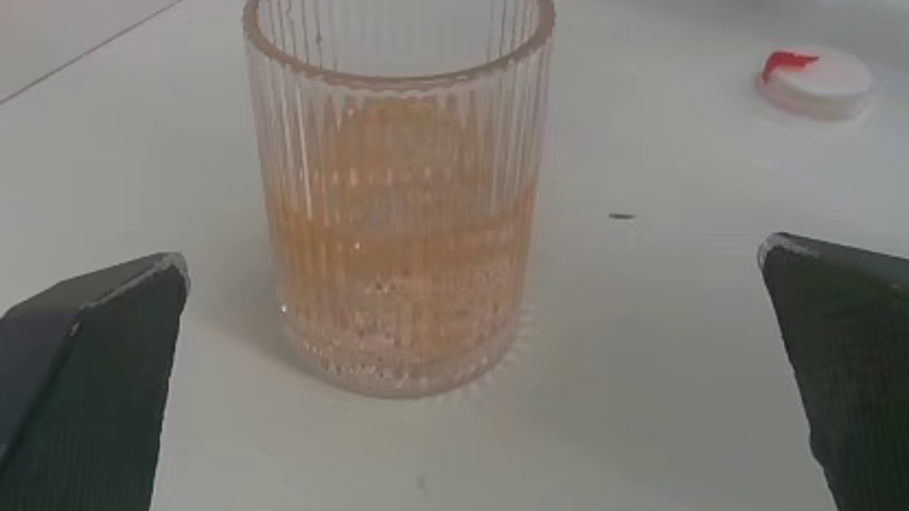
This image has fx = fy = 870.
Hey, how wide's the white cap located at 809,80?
Around 3.8 centimeters, I'd say.
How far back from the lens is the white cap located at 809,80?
It's 31.6 centimeters away.
